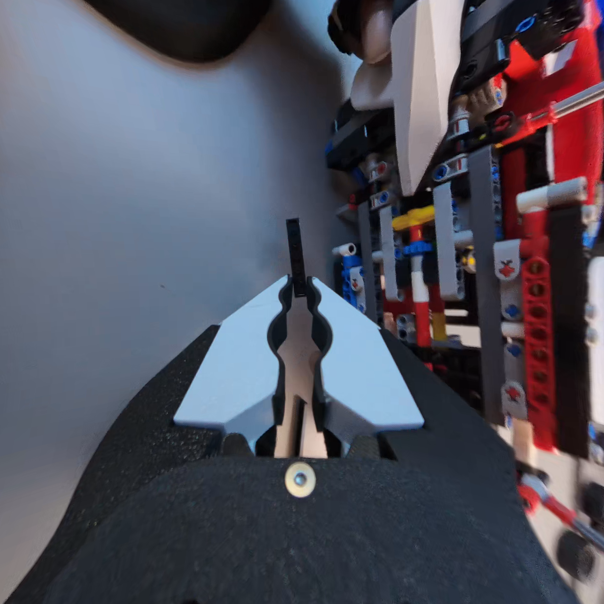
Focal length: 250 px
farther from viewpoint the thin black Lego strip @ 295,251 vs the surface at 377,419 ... the thin black Lego strip @ 295,251
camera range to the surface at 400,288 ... 145mm
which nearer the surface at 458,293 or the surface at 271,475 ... the surface at 271,475
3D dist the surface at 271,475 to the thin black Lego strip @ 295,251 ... 113mm
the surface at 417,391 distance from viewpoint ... 72mm
